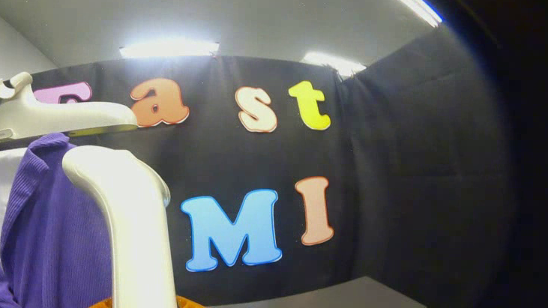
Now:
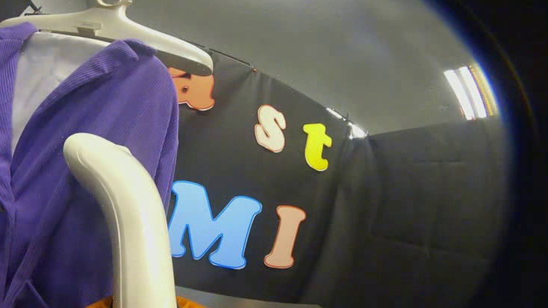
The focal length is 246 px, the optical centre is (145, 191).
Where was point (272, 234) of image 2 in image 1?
[300, 213]
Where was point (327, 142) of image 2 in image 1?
[319, 96]
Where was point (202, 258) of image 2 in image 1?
[236, 263]
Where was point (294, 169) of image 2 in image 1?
[296, 139]
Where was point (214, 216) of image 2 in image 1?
[232, 221]
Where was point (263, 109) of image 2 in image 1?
[240, 93]
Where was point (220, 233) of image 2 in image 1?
[244, 234]
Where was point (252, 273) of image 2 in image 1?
[292, 260]
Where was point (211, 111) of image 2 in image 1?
[189, 119]
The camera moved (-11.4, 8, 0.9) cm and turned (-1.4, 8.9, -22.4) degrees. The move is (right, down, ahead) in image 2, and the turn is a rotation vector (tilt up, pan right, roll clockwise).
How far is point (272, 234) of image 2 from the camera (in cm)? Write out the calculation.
Match in image 1: (300, 213)
Lens distortion: too large to triangulate
Estimated depth ~ 87.2 cm
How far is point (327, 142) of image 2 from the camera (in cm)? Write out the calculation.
Match in image 1: (319, 96)
Lens distortion: too large to triangulate
Estimated depth ~ 94.7 cm
